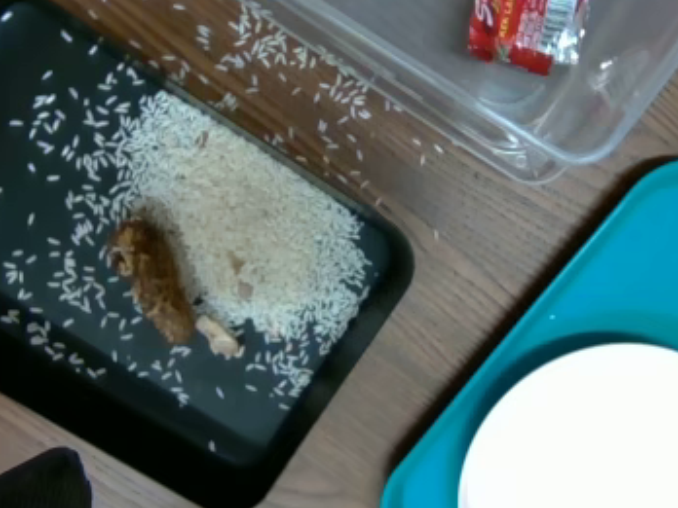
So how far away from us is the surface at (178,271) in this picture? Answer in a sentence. Measured from the camera, the surface at (178,271) is 0.37 meters away.
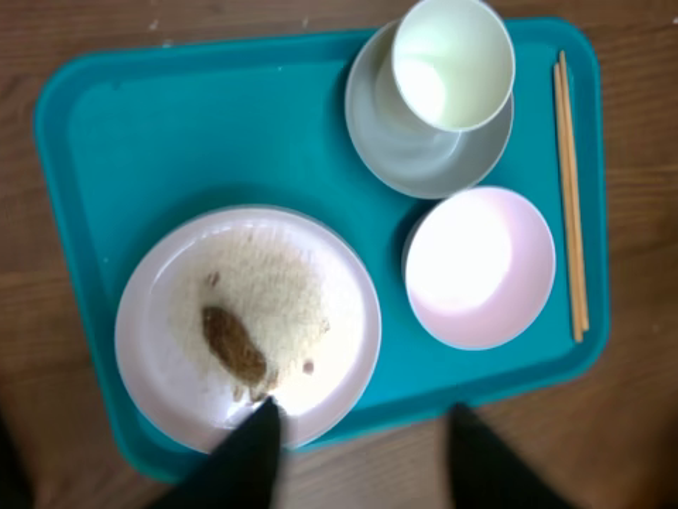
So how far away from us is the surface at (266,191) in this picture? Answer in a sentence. Measured from the camera, the surface at (266,191) is 0.34 meters away.
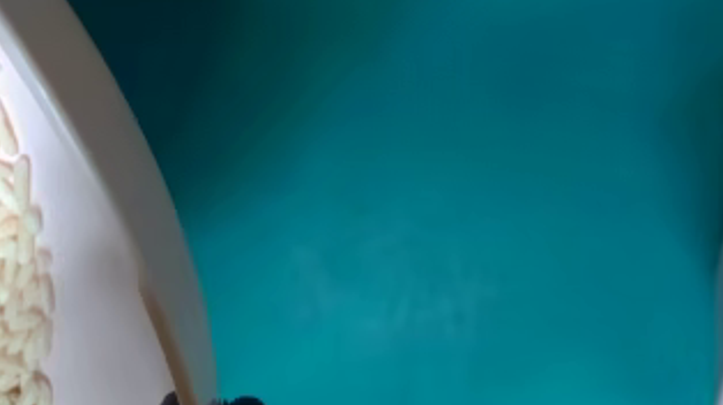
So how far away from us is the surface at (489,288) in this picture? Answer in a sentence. Measured from the camera, the surface at (489,288) is 0.17 meters away.
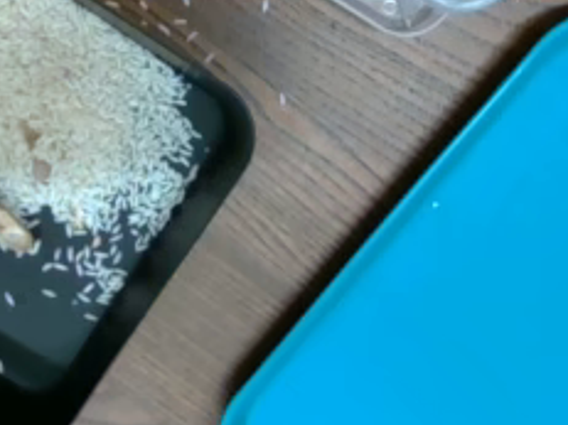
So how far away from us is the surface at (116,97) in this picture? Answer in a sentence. Measured from the camera, the surface at (116,97) is 0.35 meters away.
